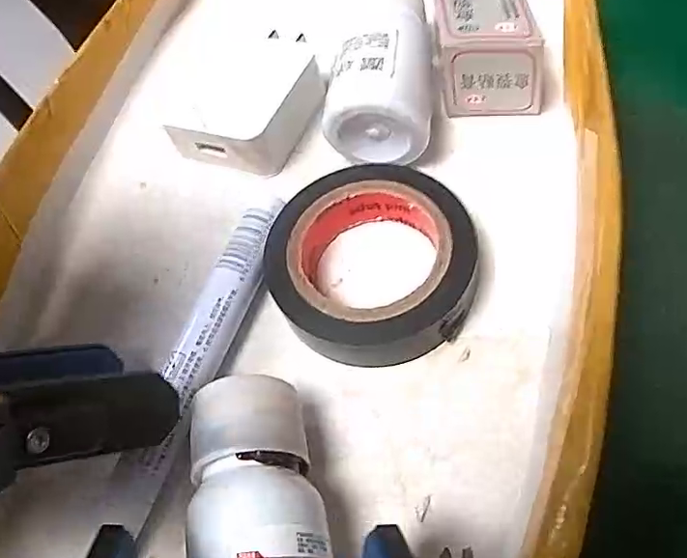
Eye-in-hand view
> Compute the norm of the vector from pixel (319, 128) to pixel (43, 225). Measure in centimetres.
Roughly 10.8 centimetres
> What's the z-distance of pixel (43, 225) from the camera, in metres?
Roughly 0.204 metres
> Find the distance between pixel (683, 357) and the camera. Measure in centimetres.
Roughly 14.9 centimetres
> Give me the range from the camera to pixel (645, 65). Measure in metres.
Roughly 0.209 metres
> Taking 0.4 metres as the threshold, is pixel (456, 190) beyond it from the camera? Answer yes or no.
No
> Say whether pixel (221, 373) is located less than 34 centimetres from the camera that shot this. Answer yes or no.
Yes
